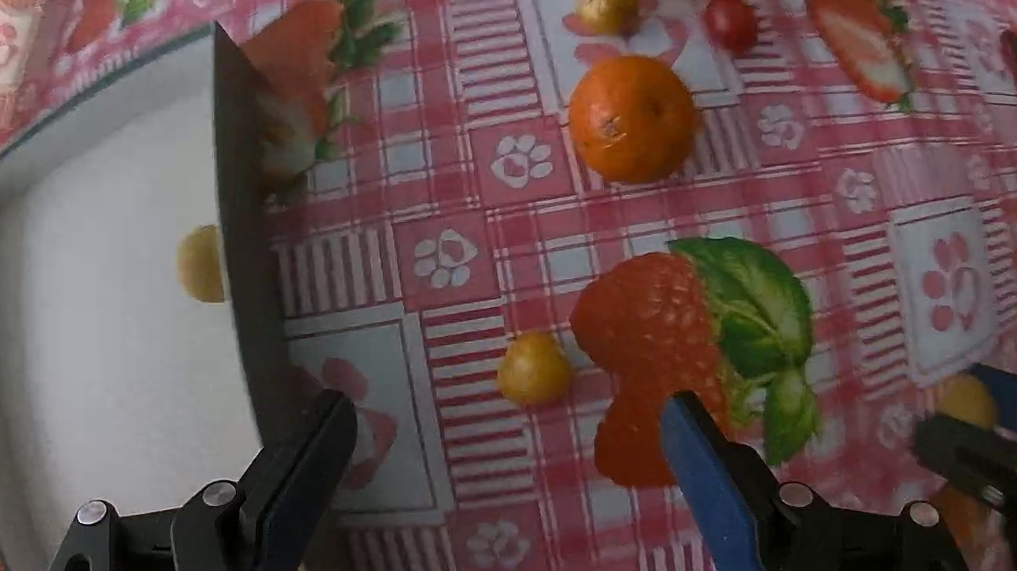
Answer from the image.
Q1. Which of the two, the small orange fruit @ <630, 112> or the small yellow fruit @ <535, 374>, is physically smaller?
A1. The small yellow fruit.

Q2. If the robot picked up the small yellow fruit @ <535, 374> and carried it over to the red cherry tomato @ <731, 23>, would it move up or down in the image?
A2. Up.

Q3. Assuming the camera doesn't move, which way should the red cherry tomato @ <731, 23> be pushed sideways so it sits in the horizontal centre of the image?
A3. Left.

Q4. Relative to the small yellow fruit @ <535, 374>, tell me if the red cherry tomato @ <731, 23> is right or left in the image.
A4. Right.

Q5. To get the small orange fruit @ <630, 112> onto the small yellow fruit @ <535, 374>, is the required image direction down or up?
A5. Down.

